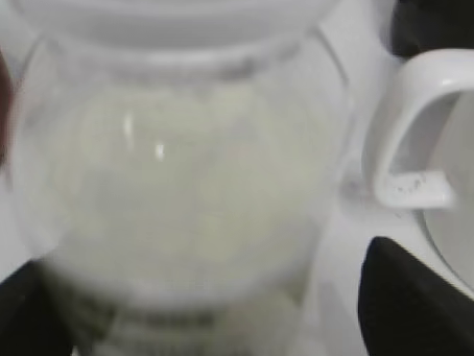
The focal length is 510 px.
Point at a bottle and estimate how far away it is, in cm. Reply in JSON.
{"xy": [180, 124], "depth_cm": 22.3}
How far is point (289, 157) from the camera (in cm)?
21.1
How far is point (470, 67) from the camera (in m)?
0.14
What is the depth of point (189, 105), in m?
0.23
